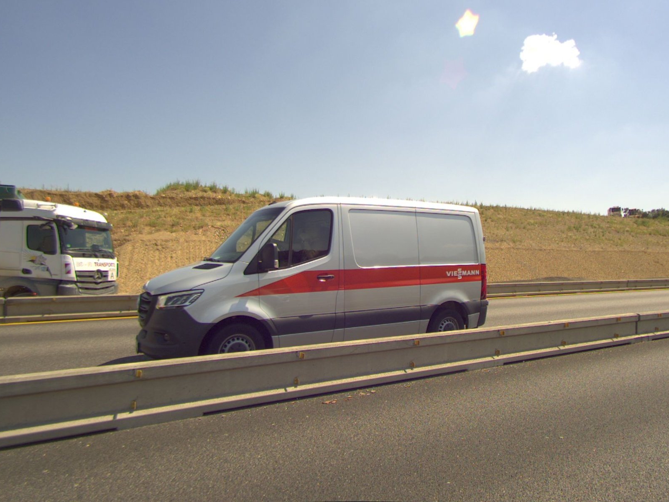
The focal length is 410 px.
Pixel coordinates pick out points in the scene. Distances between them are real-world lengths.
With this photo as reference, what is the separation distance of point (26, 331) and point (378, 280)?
6.57 metres

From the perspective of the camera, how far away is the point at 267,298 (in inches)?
200

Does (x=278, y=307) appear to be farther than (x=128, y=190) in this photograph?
No

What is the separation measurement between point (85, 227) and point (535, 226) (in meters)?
73.9

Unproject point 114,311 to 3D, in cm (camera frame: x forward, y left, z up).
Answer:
(986, 507, -134)

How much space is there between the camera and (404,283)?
5.93 m

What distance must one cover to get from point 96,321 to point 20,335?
5.19 feet

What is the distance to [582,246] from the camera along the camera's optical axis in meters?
63.5

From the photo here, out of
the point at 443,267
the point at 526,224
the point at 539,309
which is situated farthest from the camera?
the point at 526,224

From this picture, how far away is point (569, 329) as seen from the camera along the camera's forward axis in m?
6.46

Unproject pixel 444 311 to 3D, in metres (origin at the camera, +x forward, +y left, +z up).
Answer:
(6.28, -1.71, -0.90)

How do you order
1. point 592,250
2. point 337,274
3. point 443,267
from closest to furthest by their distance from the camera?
point 337,274
point 443,267
point 592,250

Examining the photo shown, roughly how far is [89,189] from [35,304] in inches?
1672

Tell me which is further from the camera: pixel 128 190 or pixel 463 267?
pixel 128 190

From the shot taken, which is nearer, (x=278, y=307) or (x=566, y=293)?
(x=278, y=307)

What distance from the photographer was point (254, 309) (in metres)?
5.04

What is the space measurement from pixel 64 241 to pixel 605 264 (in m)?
66.3

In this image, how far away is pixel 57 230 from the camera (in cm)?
1435

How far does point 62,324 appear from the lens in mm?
8514

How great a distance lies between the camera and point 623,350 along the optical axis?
20.9 ft

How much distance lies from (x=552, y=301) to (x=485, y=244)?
26.2ft

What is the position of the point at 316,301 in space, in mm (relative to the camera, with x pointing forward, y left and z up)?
(5304, 221, -623)

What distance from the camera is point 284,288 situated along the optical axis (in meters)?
5.16
